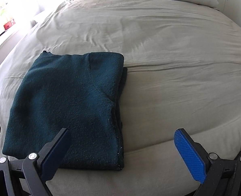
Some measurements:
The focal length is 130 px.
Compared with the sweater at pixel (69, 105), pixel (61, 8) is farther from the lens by 671 mm.
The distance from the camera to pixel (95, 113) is 188 mm.
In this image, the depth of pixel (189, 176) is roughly 148 mm.
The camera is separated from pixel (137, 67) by 294 mm.
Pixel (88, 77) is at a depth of 237 mm.
